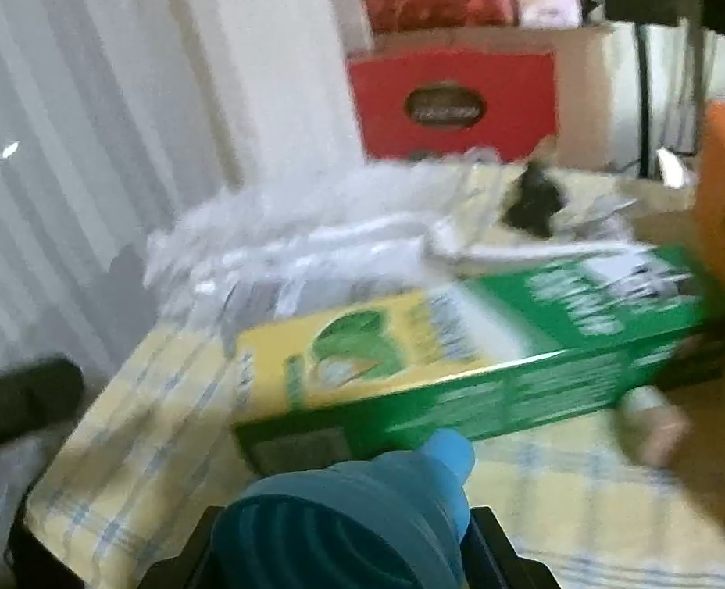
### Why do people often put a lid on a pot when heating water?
A lid keeps heat and steam in, so the water boils sooner.

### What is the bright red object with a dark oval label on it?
It is a red box.

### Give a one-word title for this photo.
Tabletop

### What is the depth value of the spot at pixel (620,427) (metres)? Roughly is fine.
0.18 metres.

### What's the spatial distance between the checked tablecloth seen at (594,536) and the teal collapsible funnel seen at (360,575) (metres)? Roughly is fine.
0.10 metres.

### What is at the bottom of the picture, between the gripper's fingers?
It is a blue funnel with a ribbed, collapsible-looking body.

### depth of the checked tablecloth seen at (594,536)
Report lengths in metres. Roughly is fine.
0.15 metres.

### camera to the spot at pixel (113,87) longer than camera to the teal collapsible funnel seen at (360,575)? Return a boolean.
True

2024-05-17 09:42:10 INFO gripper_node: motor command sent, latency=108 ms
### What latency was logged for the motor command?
108 ms

